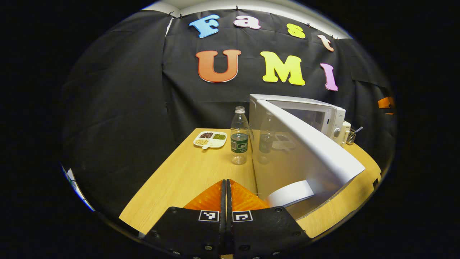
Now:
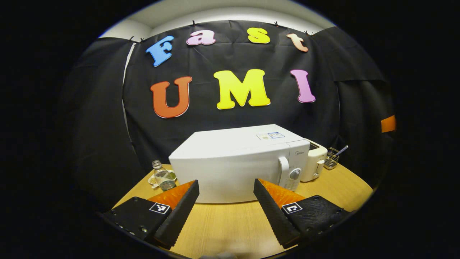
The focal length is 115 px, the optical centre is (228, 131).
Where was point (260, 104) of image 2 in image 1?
[297, 83]
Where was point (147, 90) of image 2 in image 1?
[192, 56]
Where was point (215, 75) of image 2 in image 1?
[261, 53]
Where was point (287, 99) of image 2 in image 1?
[317, 84]
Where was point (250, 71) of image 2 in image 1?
[290, 57]
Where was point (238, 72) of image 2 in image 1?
[281, 55]
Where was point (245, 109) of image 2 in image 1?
[285, 86]
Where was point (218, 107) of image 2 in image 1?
[264, 79]
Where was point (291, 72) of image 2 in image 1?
[320, 64]
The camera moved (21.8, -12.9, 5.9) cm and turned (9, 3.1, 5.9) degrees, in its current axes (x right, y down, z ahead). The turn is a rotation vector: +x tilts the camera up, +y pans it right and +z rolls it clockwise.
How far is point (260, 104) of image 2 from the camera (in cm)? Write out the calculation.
Same point in image 1: (297, 83)
Lens distortion: too large to triangulate
Depth ≈ 66.7 cm
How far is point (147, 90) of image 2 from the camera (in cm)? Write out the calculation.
Same point in image 1: (192, 56)
Lens distortion: too large to triangulate
Depth ≈ 58.4 cm
